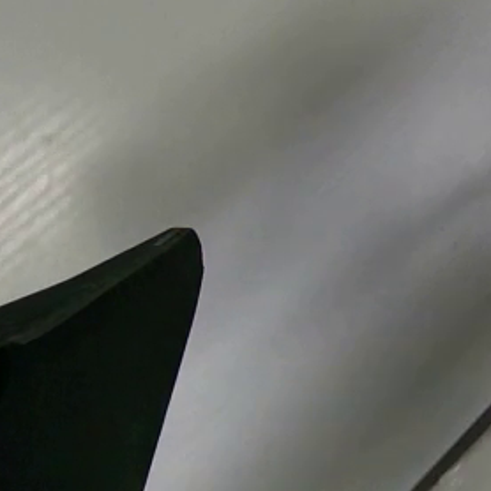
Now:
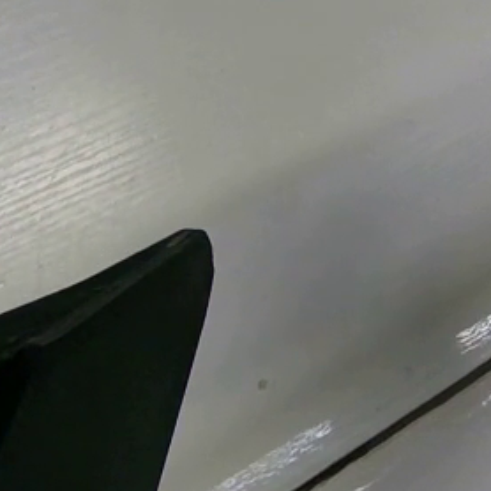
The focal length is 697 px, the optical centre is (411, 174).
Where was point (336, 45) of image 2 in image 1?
[49, 273]
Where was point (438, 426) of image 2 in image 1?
out of view
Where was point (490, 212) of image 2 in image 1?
[306, 402]
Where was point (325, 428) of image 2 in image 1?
out of view
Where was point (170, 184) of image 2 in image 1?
out of view
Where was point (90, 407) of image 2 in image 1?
on the gripper
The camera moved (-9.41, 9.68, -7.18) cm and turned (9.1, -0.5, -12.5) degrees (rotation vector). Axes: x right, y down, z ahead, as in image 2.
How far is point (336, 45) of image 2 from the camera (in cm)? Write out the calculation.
Same point in image 1: (49, 273)
Lens distortion: small
Corrected for the turn = (49, 273) rotated by (-9.1, 0.5, 12.5) degrees = (22, 304)
Parallax in x = 22 - 336 = -314 px
Pixels from centre = 22 - 411 = -389 px
Depth = (focal length * move right - pixels from centre * move ahead) / parallax = (697 * (-9.41) - (-389) * (-7.18)) / (-314) = (-6558.77 - 2793.02) / (-314) = -9351.79 / (-314) = 29.8 cm
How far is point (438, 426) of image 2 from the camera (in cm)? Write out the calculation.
Same point in image 1: out of view, so can't triangulate
Depth: about 30.0 cm
